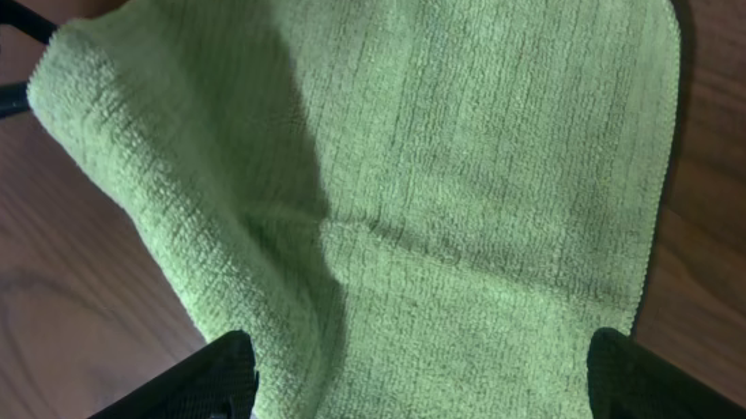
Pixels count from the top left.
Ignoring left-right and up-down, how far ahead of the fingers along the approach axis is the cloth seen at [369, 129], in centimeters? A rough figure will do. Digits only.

15

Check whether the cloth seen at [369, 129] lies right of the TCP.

No

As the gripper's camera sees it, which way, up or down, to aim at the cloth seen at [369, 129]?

up

